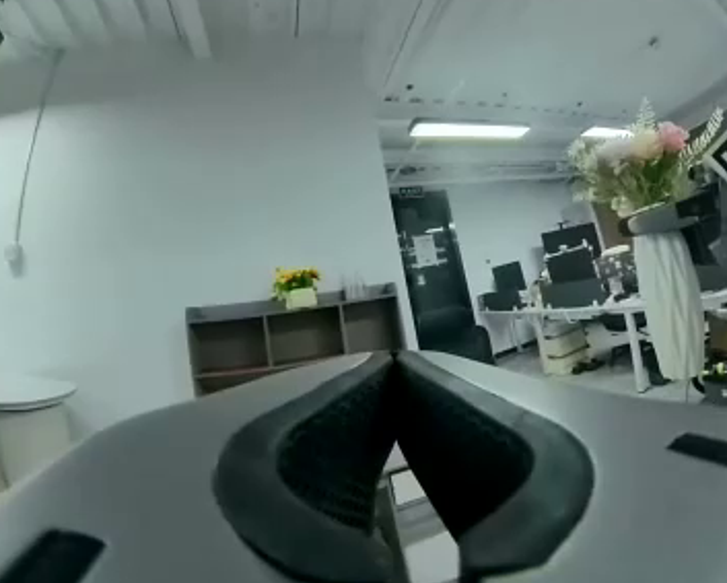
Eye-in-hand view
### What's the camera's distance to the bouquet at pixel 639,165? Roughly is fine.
Close to 0.27 m.

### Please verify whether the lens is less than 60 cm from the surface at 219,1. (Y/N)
N.

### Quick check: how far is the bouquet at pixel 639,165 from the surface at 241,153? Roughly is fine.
Close to 1.50 m.

